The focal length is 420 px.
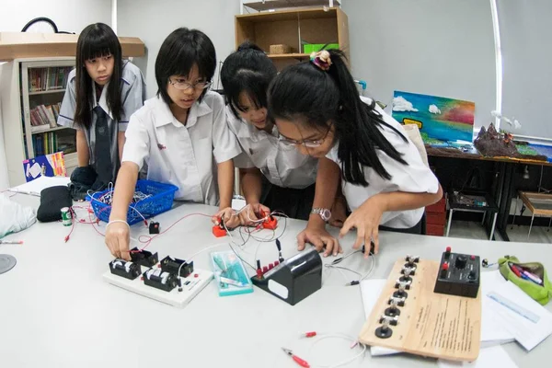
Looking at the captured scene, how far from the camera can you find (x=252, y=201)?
169cm

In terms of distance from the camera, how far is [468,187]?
3562 millimetres

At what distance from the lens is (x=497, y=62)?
332cm

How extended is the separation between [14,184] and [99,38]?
2116 mm

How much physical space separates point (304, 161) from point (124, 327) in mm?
908

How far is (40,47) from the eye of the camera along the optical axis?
3.05m

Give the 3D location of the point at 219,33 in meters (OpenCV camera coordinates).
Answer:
(-0.53, -1.41, 3.90)

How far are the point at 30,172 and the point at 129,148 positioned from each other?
1.82 meters

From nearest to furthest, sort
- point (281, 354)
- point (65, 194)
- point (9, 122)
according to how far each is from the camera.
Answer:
point (281, 354) → point (65, 194) → point (9, 122)

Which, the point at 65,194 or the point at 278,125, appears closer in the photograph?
the point at 278,125

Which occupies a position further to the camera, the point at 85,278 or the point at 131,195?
the point at 131,195

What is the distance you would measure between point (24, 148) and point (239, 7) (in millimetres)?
2161

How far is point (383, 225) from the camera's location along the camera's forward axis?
149cm

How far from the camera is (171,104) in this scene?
5.13ft

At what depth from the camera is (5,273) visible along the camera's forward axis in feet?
3.99

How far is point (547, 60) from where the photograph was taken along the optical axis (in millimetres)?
3227

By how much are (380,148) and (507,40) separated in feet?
9.16

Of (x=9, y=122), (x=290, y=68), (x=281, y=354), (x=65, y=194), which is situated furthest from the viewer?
(x=9, y=122)

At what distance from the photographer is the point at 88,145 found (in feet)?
6.81

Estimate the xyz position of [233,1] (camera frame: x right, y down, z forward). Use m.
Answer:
(-0.39, -1.66, 3.79)

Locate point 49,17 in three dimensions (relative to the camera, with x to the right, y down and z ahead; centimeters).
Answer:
(-194, -142, 357)

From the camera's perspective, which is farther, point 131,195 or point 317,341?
point 131,195

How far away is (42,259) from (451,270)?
1.19m
